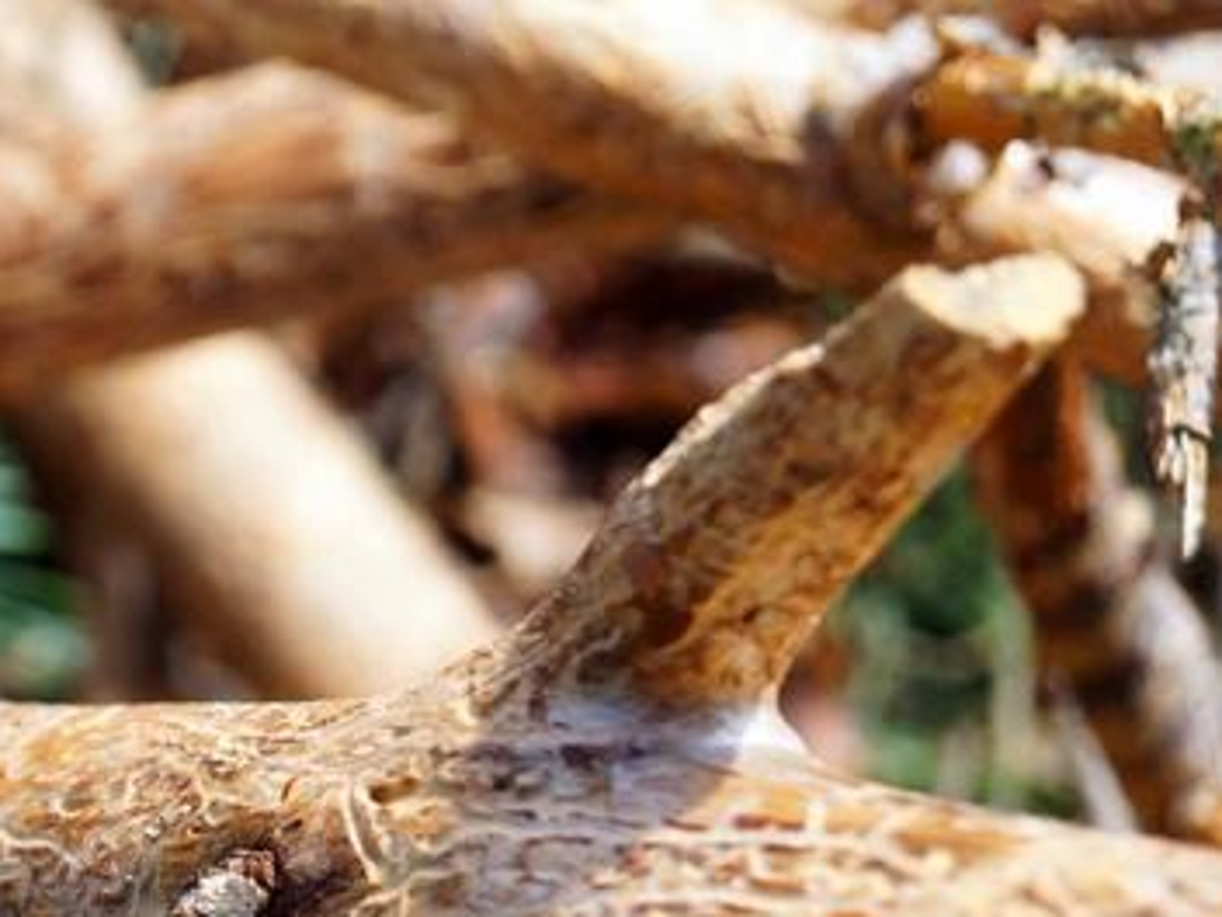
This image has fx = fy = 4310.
<question>I'd like to know the width of the small side branch at (x=786, y=494). Report lengths in mm.</question>
<answer>28 millimetres</answer>
<question>What's the physical length of the small side branch at (x=786, y=494)?
1: 95 millimetres 2: 165 millimetres</question>
<answer>1: 95 millimetres</answer>
<question>Camera-to-small side branch at (x=786, y=494) range?
1: 331 millimetres 2: 559 millimetres</question>
<answer>2: 559 millimetres</answer>
